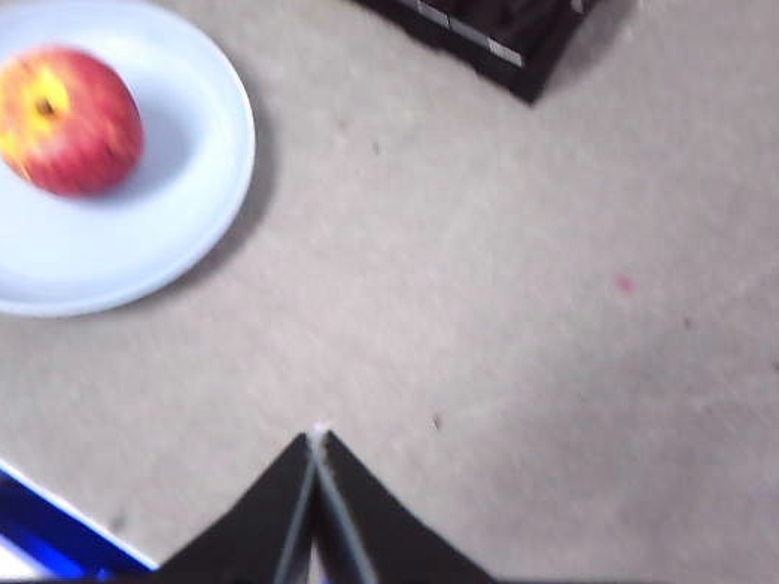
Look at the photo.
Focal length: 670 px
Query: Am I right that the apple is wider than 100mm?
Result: nope
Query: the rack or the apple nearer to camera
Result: Comparing how far the rack and the apple are from the camera, the nearer is the apple.
